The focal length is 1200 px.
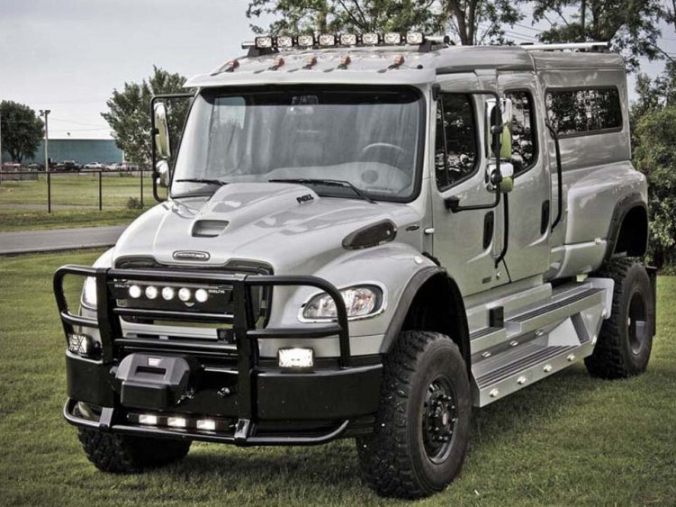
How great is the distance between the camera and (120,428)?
22.3 ft

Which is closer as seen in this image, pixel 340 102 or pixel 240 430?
pixel 240 430

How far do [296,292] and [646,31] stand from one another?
1426 inches

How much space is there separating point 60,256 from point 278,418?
1811 cm

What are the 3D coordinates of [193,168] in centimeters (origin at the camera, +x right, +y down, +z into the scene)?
(-96, -56, 798)

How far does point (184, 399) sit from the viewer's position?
259 inches

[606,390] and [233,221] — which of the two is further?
[606,390]

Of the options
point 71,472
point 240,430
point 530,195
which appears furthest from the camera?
point 530,195

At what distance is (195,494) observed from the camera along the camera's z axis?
7156 millimetres

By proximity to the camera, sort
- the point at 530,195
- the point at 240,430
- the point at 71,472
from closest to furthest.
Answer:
the point at 240,430
the point at 71,472
the point at 530,195

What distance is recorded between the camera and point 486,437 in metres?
8.61

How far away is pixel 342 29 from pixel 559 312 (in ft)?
108

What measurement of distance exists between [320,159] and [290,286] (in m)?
1.38

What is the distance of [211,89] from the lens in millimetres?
8137

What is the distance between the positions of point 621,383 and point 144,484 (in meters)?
5.13

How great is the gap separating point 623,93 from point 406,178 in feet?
16.9

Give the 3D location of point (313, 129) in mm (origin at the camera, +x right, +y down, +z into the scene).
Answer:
(-157, -802, 7722)

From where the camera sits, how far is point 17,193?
56226mm

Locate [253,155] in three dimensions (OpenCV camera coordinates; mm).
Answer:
(-552, -640, 7816)

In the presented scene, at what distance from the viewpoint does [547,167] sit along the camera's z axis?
380 inches

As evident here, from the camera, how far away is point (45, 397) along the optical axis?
10105mm

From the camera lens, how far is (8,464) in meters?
7.88

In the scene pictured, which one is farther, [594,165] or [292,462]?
[594,165]
